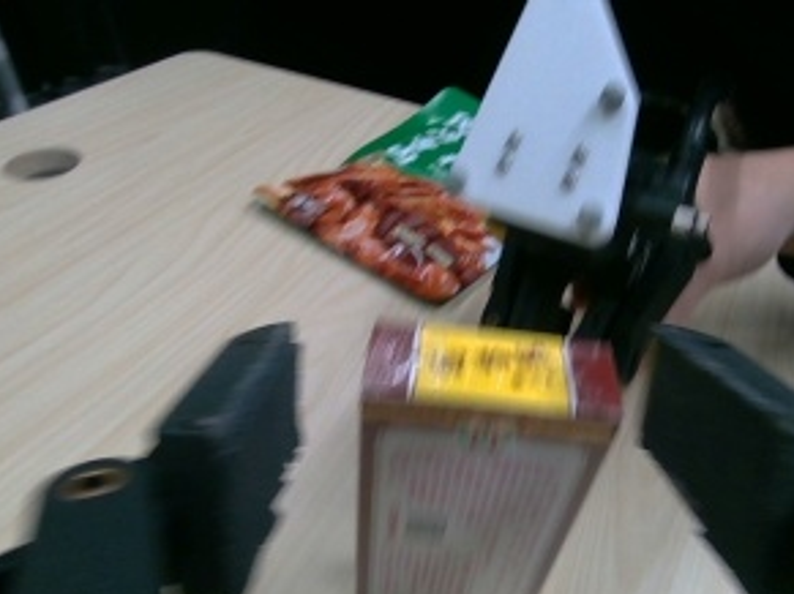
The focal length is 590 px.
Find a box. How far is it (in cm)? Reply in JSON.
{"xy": [489, 401], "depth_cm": 13.2}
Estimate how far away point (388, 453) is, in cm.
14.6
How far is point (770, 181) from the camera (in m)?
0.241
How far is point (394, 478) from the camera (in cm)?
15.2
